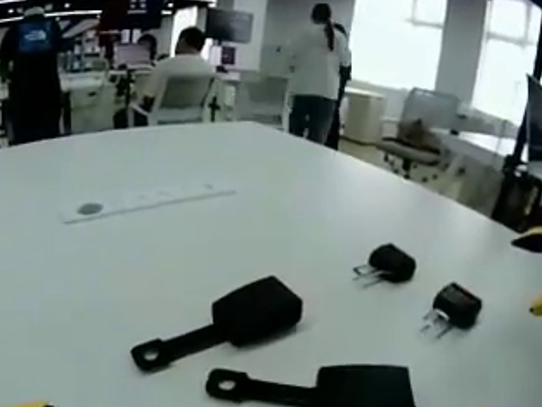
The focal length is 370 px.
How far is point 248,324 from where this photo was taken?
0.301m

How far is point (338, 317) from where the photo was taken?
1.170 feet

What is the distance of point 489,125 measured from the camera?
357.5 cm

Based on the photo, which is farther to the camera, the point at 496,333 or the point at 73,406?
the point at 496,333

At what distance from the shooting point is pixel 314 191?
704 mm

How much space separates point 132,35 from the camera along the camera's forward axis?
4.268 meters

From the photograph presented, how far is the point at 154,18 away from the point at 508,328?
16.689ft

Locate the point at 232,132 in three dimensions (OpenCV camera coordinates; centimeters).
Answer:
(-11.7, -22.3, 112.5)

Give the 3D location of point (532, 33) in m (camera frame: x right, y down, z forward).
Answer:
(3.181, -2.164, 3.273)

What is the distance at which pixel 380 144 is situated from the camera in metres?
2.809

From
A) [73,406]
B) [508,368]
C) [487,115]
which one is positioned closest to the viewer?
[73,406]

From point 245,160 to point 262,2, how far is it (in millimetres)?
6492

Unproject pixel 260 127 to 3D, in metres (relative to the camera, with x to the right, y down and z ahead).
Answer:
(-0.035, -0.268, 1.265)

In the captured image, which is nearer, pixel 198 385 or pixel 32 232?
pixel 198 385

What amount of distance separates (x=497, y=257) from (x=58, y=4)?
7271mm

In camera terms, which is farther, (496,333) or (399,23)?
(399,23)

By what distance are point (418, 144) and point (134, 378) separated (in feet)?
9.311

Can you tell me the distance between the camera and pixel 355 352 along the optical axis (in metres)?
0.311

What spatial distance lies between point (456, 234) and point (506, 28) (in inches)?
180.68

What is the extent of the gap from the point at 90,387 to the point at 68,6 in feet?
23.521

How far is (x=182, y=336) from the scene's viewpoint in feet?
0.965

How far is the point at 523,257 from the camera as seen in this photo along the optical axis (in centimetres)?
55.1

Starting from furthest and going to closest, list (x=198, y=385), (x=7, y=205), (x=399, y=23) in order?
1. (x=399, y=23)
2. (x=7, y=205)
3. (x=198, y=385)
